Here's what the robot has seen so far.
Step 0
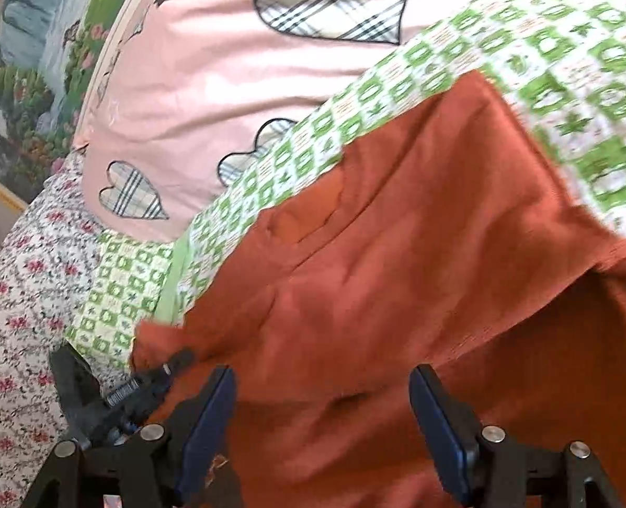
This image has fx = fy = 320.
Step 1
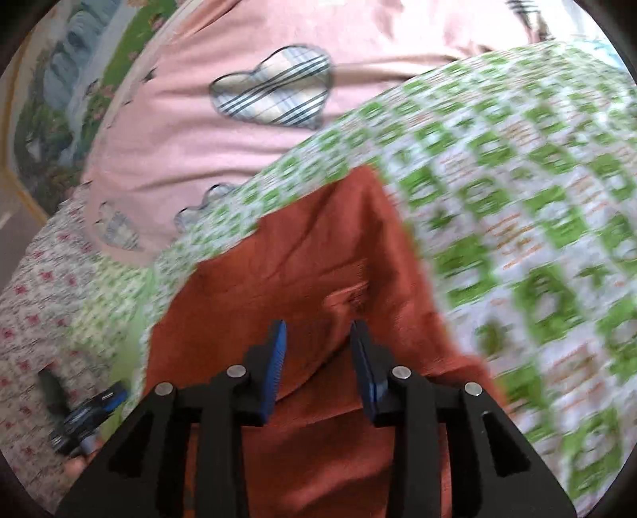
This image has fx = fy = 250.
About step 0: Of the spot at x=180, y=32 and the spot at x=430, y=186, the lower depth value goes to the spot at x=430, y=186.
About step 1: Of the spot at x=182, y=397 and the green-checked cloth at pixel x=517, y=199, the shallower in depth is the spot at x=182, y=397.
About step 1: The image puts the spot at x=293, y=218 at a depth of 281 mm.
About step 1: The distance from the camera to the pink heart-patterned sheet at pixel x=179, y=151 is 382 mm.
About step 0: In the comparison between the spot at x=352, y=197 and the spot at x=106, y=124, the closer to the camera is the spot at x=352, y=197.
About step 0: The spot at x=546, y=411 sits 103 mm from the camera.
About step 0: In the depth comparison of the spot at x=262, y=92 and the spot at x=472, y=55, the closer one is the spot at x=472, y=55.
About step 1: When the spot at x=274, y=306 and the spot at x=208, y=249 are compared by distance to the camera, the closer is the spot at x=274, y=306.
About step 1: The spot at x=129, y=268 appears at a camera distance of 631 mm.
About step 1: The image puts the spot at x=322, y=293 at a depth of 205 mm.
